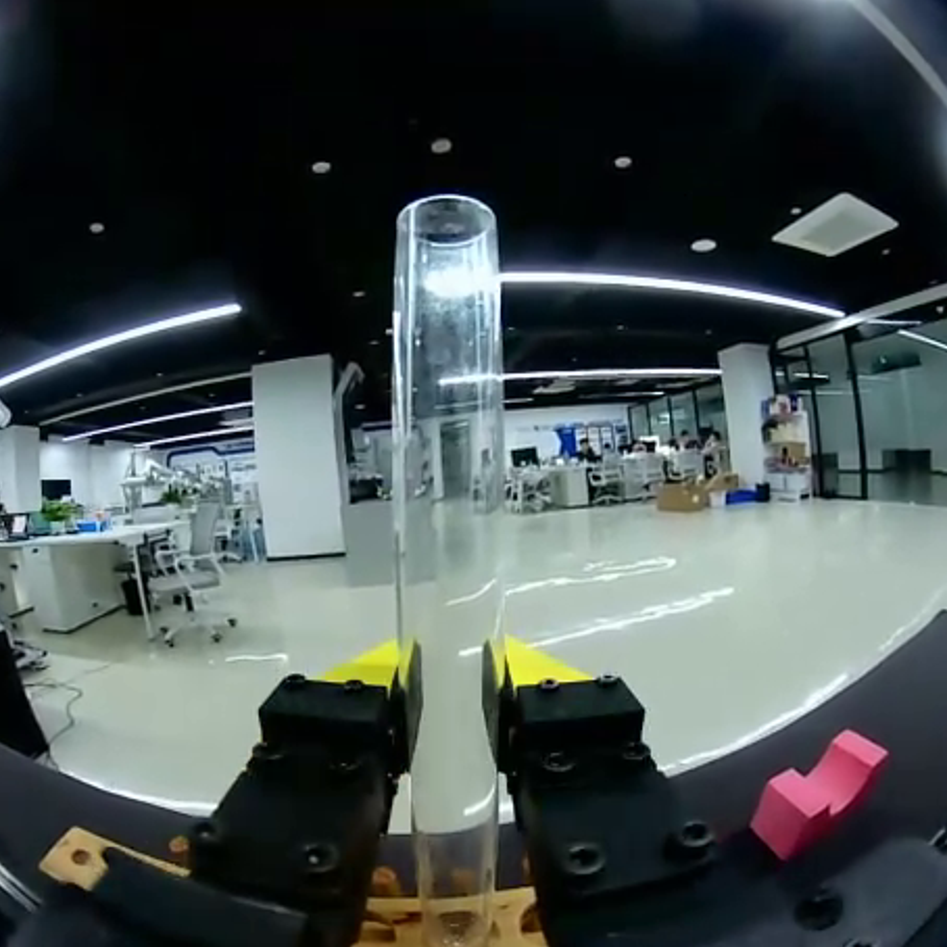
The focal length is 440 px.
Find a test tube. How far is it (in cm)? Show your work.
Position in the image: (447, 297)
Opposite edges: (397, 577), (499, 577)
Size in pixels = 499 - 397 = 102 px
True size ≈ 2.3 cm
Depth = focal length · true size / size in pixels = 440 · 2.3 / 102 = 9.9 cm
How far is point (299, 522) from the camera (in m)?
4.718
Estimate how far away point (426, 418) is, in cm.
9.6
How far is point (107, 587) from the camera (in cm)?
270.5
